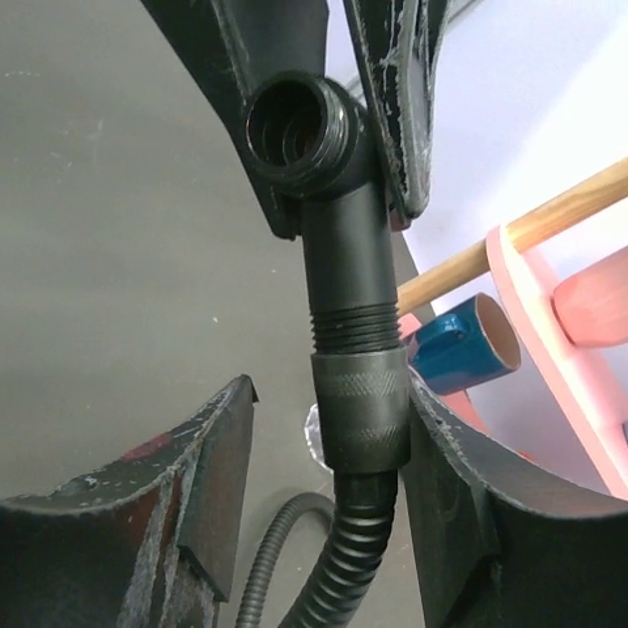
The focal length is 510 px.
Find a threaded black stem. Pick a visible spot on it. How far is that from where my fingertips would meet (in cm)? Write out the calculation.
Where the fingertips would meet: at (327, 388), depth: about 14.9 cm
Threaded black stem: at (361, 330), depth: about 11.0 cm
Forward = object depth - fingertip depth = 11.0 - 14.9 = -3.9 cm
Right of the fingertips: about 0.8 cm
Down from the fingertips: about -1.8 cm
Distance = sqrt(forward^2 + right^2 + down^2) = sqrt((-3.9)^2 + 0.8^2 + (-1.8)^2) = 4.4 cm
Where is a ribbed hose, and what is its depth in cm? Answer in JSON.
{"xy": [306, 503], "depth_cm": 39.0}
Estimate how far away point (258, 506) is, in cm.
37.0
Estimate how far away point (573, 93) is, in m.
0.689
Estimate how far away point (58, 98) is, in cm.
39.4
